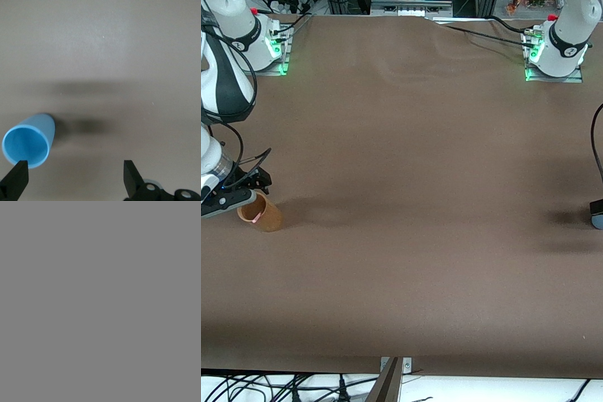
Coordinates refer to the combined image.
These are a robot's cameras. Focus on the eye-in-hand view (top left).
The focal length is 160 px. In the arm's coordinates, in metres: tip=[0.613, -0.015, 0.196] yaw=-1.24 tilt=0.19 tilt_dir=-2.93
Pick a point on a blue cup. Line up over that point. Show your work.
Blue cup: pixel (27, 144)
Spot straight below the gripper: (83, 105)
Error right in the picture ≈ -0.118 m
Error up in the picture ≈ -0.069 m
Picture right, in the arm's axes = (cos(yaw), sin(yaw)) = (cos(-1.24), sin(-1.24)) = (0.325, -0.946)
Picture up, in the arm's axes = (-sin(yaw), cos(yaw)) = (0.946, 0.325)
Move = error right * picture right + error up * picture up = -0.118 * (0.325, -0.946) + (-0.069) * (0.946, 0.325) = (-0.104, 0.089) m
Goal = tip + move = (0.613, -0.015) + (-0.104, 0.089) = (0.509, 0.074) m
Distance to move = sqrt((-0.104)^2 + 0.089^2) = 0.137 m
Lined up before moving (within 0.02 m)? 0.137 >= 0.02, so no
